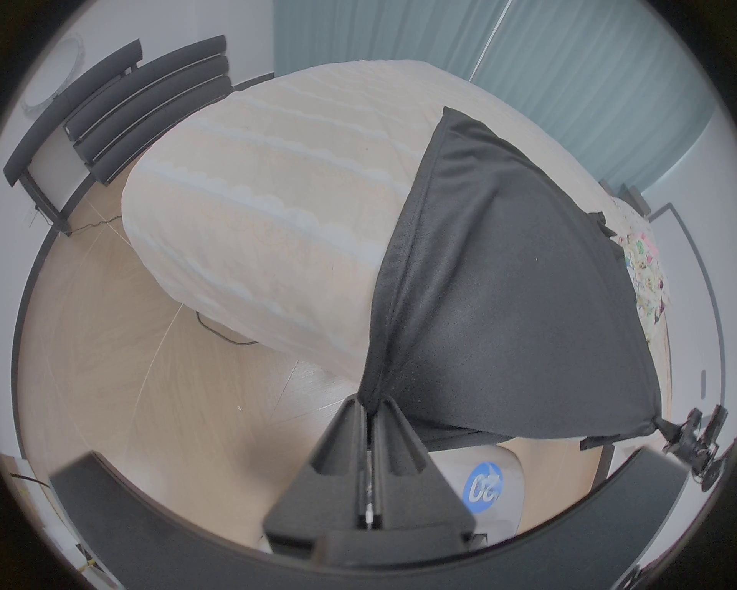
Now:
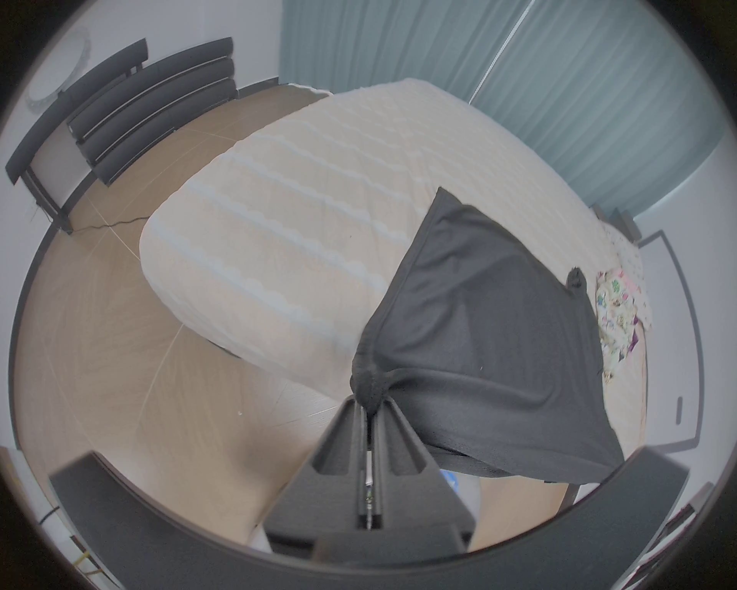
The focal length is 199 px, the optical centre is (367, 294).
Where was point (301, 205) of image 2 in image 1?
[306, 125]
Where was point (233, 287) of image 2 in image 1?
[215, 197]
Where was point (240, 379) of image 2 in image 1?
[240, 369]
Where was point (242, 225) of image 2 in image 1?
[234, 142]
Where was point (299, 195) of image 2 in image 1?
[304, 118]
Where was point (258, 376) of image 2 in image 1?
[259, 364]
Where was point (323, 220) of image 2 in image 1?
[332, 135]
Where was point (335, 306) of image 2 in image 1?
[353, 210]
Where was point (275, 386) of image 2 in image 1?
[279, 375]
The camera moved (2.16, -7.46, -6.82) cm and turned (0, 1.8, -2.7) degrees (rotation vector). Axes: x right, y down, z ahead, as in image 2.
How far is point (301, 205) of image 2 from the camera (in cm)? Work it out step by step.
In image 1: (306, 125)
Lens distortion: too large to triangulate
Estimated depth ~ 24.1 cm
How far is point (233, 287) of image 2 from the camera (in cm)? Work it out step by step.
In image 1: (215, 197)
Lens distortion: too large to triangulate
Estimated depth ~ 18.9 cm
